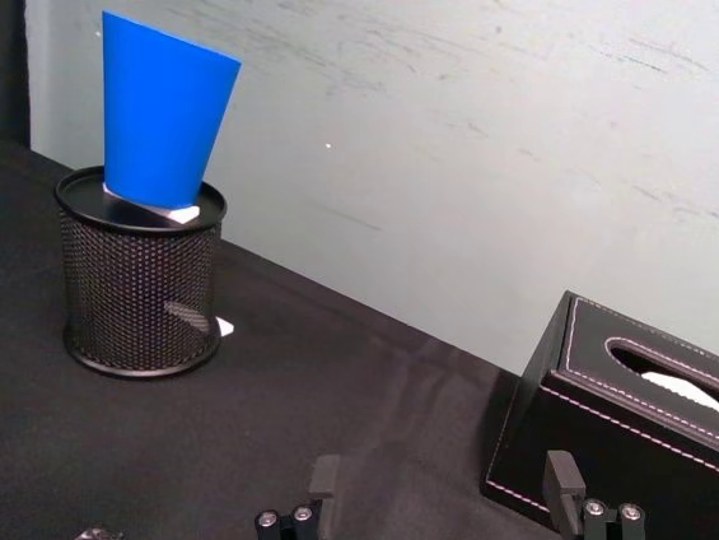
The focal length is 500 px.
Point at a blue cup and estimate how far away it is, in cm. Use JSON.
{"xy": [168, 85], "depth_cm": 22.8}
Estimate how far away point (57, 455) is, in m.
0.232
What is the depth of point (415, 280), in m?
0.752
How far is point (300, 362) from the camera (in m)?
0.347
